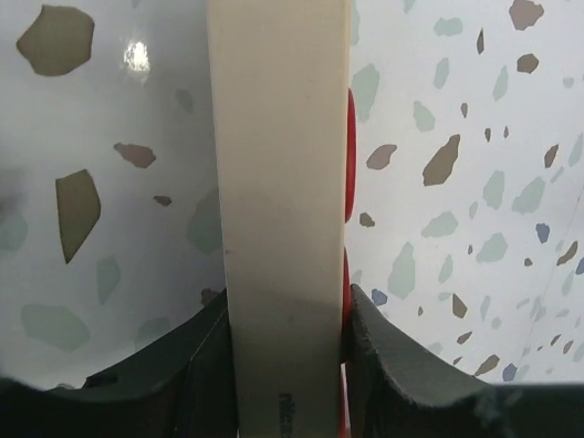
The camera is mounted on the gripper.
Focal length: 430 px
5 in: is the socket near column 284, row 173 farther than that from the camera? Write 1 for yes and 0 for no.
0

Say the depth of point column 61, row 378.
It's 5.4 in away.

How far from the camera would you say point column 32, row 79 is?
4.4 in or so.

